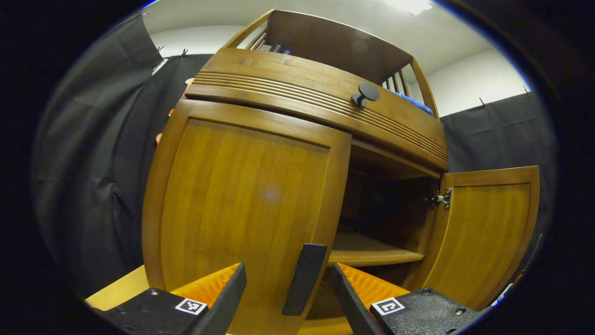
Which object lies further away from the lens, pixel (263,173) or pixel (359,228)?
Pixel (359,228)
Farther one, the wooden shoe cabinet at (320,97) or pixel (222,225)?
The wooden shoe cabinet at (320,97)
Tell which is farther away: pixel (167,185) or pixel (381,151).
Pixel (381,151)
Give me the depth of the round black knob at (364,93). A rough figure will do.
Roughly 23 cm
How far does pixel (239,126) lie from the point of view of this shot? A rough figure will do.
Roughly 21 cm
